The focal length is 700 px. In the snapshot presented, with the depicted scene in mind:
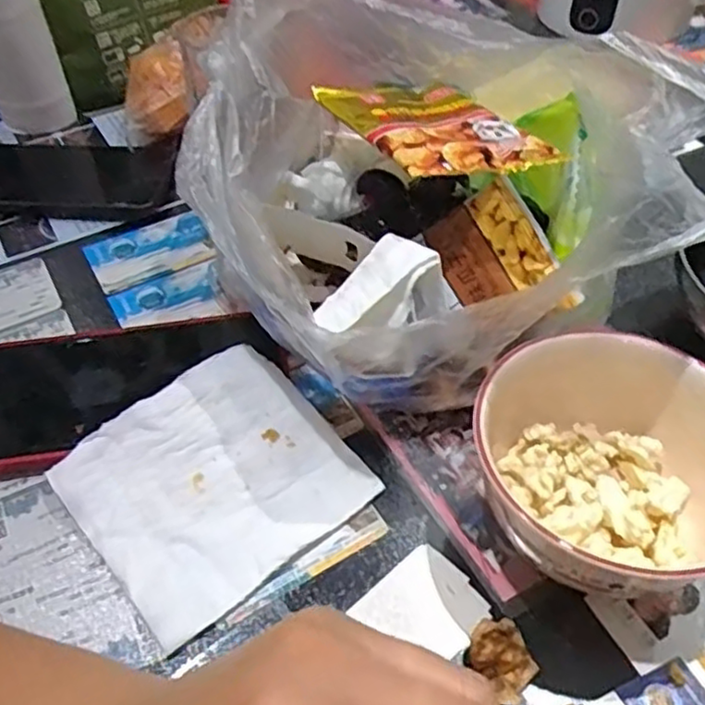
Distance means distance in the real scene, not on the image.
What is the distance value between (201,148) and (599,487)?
24.1cm

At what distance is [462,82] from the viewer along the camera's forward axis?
1.299ft

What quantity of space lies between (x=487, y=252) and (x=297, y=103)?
0.126 metres

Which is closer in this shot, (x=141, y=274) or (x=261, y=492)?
(x=261, y=492)

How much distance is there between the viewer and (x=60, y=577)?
0.310 meters

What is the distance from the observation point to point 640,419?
1.131 feet

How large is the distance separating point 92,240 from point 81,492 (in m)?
0.206

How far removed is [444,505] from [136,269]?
0.817ft

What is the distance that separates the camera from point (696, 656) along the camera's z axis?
29.2 centimetres

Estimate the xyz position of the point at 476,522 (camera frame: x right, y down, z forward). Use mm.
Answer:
(57, 79, 330)

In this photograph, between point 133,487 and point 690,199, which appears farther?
point 133,487

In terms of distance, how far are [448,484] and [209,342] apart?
0.485 feet

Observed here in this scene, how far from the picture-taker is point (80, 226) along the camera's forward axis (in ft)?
1.587

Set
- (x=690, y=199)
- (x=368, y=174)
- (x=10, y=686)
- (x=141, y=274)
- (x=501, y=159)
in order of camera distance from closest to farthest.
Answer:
1. (x=10, y=686)
2. (x=690, y=199)
3. (x=501, y=159)
4. (x=368, y=174)
5. (x=141, y=274)

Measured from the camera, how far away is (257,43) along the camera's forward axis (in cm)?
38.0

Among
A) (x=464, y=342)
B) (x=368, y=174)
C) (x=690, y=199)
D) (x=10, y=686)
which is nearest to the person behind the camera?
(x=10, y=686)

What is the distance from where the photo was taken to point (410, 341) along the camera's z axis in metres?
0.294

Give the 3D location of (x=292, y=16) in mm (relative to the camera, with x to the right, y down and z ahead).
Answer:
(-34, -191, 393)

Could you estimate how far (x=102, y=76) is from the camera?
549mm

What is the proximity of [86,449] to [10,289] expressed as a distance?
0.157 m

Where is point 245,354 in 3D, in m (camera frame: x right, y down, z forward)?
(-0.057, 0.001, 0.372)

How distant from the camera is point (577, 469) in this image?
1.091 feet
